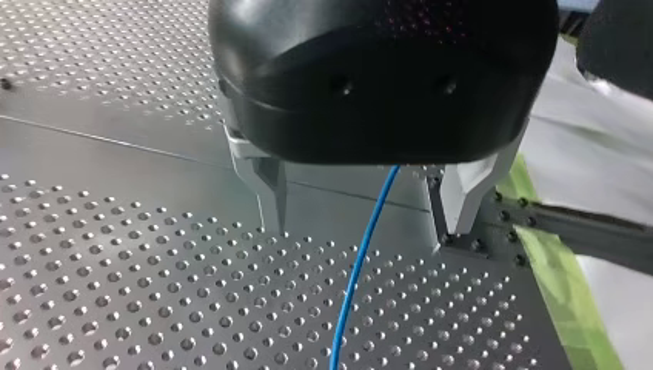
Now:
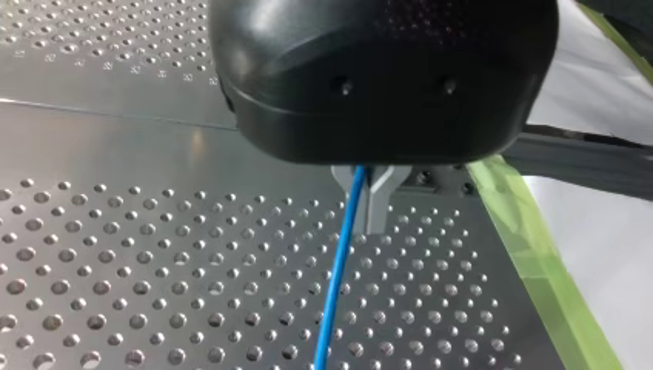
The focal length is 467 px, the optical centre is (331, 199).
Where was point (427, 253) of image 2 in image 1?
[473, 309]
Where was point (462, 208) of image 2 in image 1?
[513, 276]
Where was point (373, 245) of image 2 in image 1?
[423, 295]
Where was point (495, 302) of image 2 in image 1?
[533, 361]
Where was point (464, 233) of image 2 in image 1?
[511, 297]
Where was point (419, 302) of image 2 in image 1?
[460, 349]
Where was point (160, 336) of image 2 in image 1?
[242, 336]
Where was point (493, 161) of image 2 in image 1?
[548, 238]
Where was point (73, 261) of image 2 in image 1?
[187, 270]
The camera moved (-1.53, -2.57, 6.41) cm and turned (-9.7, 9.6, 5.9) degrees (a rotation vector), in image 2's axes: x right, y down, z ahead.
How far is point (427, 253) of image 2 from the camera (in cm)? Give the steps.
Same point in image 1: (473, 309)
Lens distortion: small
Without the rotation = (473, 309) rotated by (9.7, -9.6, -5.9) degrees = (395, 215)
Shift in y = 215 - 253 = -38 px
Pixels from centre = 215 - 199 = 16 px
Depth = (focal length * move down - pixels from centre * move ahead) / shift = (467 * (-2.57) - 16 * 6.41) / (-38) = (-1200.19 - 102.56) / (-38) = -1302.75 / (-38) = 34.3 cm
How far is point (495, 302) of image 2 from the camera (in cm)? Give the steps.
Same point in image 1: (533, 361)
Lens distortion: small
Without the rotation = (533, 361) rotated by (9.7, -9.6, -5.9) degrees = (450, 255)
Shift in y = 255 - 302 = -47 px
Pixels from centre = 255 - 199 = 56 px
Depth = (focal length * move down - pixels from centre * move ahead) / shift = (467 * (-2.57) - 56 * 6.41) / (-47) = (-1200.19 - 358.96) / (-47) = -1559.15 / (-47) = 33.2 cm
